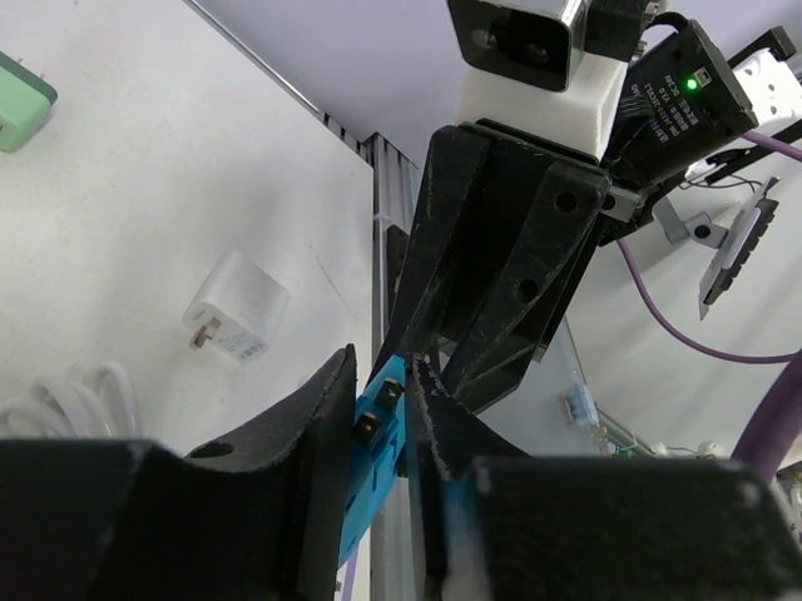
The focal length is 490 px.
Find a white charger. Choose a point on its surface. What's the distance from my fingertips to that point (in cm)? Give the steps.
Where the fingertips would meet: at (379, 362), depth ≈ 14.9 cm
White charger: at (234, 312), depth ≈ 31.7 cm
Ahead = object depth − fingertip depth = 31.7 − 14.9 = 16.8 cm
Right of the fingertips ≈ -10.0 cm
Down from the fingertips ≈ -1.2 cm
Total distance = √(ahead² + right² + down²) = √(16.8² + (-10.0)² + (-1.2)²) = 19.6 cm
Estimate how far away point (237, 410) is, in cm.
32.2
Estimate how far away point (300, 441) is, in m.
0.08
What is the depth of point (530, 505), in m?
0.03
